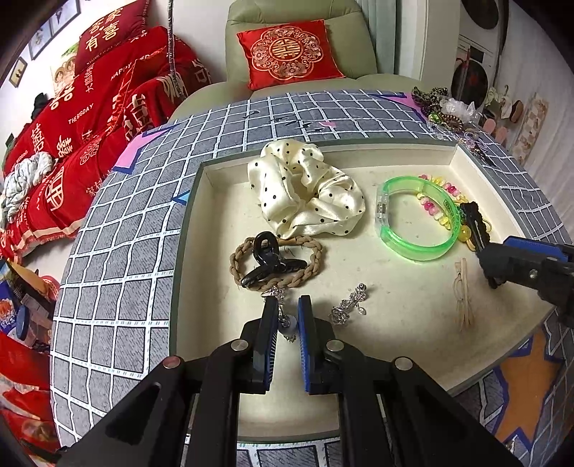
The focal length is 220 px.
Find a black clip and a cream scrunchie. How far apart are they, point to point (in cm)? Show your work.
Black clip: at (268, 255), depth ≈ 14.1 cm
Cream scrunchie: at (305, 197), depth ≈ 15.8 cm
Gap across the image ≈ 4.9 cm
Depth gap = 15.8 - 14.1 = 1.7 cm
Distance = √(gap across the image² + depth gap²) = √(4.9² + 1.7²) = 5.2 cm
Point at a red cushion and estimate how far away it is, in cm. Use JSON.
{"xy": [287, 62], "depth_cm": 69.3}
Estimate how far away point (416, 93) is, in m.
0.30
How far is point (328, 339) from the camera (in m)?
0.09
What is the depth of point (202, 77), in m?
1.03
